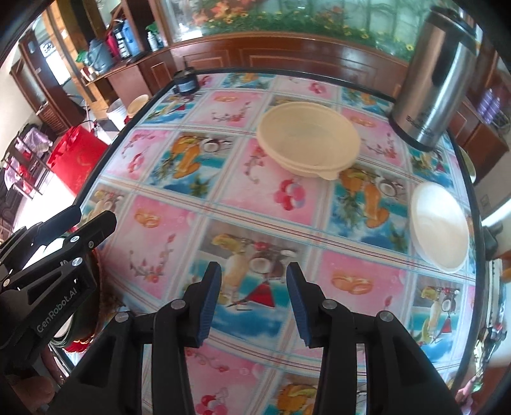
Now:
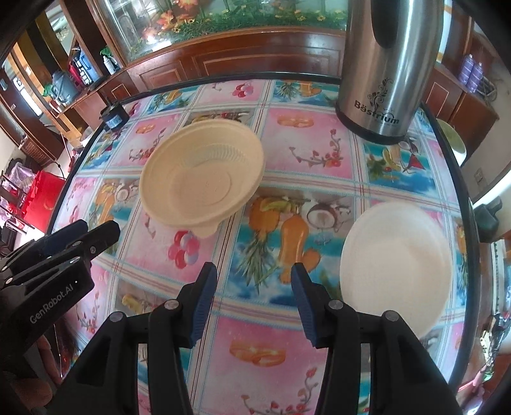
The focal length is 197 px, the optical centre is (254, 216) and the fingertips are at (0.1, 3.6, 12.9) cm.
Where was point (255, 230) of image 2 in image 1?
[347, 189]
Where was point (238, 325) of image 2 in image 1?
[338, 257]
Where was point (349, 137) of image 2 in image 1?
[398, 140]
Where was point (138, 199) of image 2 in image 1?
[234, 152]
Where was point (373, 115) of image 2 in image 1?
[418, 128]
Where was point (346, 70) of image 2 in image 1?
[403, 93]
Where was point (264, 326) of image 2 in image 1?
[358, 258]
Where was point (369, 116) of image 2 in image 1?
[415, 128]
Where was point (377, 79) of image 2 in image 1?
[425, 104]
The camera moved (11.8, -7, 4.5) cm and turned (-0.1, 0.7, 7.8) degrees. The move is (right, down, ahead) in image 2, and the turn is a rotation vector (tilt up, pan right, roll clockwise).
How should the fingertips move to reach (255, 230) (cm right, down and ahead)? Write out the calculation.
In image 1: (347, 189)
Lens distortion: too large to triangulate
Depth by eye ≈ 20.5 cm
Right of the camera = (x - centre x) × depth / focal length = (255 - 254) × 20.5 / 197 = 0.1 cm
Down from the camera = (y - centre y) × depth / focal length = (230 - 216) × 20.5 / 197 = 1.5 cm
From the fingertips = (right, down, depth) - fingertips = (0.1, 1.5, 20.5) - (0.1, 3.6, 12.9) = (0.0, -2.1, 7.6) cm
Is that point where the fingertips would close? no
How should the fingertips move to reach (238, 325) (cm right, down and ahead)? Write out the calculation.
In image 1: (338, 257)
Lens distortion: too large to triangulate
Depth by eye ≈ 16.7 cm
Right of the camera ≈ -1.5 cm
Down from the camera ≈ 10.5 cm
From the fingertips = (right, down, depth) - fingertips = (-1.5, 10.5, 16.7) - (0.1, 3.6, 12.9) = (-1.6, 6.9, 3.8) cm
Is that point where the fingertips would close? no
